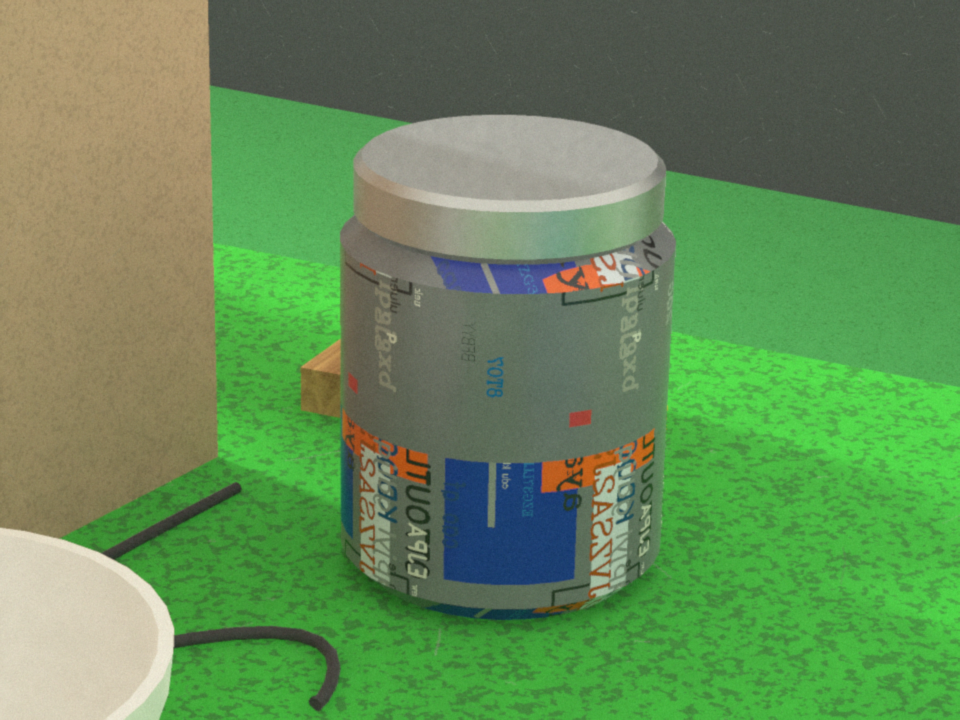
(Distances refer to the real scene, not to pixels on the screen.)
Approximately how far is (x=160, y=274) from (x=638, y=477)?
13.8cm

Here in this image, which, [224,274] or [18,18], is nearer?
[18,18]

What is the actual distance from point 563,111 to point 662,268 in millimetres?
3490

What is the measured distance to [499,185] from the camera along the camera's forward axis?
542mm

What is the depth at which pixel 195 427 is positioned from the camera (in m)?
0.644

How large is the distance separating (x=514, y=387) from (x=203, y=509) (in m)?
0.116

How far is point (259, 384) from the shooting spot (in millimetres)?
705

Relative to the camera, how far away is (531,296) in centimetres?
53.5

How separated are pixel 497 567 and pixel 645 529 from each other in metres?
0.041

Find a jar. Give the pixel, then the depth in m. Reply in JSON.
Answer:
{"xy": [504, 363], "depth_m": 0.540}

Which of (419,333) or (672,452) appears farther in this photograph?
(672,452)

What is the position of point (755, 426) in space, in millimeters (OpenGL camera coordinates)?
(78, -19, -682)

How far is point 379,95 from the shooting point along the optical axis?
4.204m

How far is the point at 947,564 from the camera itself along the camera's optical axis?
603 millimetres

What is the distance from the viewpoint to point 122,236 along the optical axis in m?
0.602

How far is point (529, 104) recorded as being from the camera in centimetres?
405.1

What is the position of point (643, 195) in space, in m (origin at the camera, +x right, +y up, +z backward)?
(0.037, 0.037, -0.546)

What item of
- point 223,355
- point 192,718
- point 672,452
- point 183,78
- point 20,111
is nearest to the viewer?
point 192,718
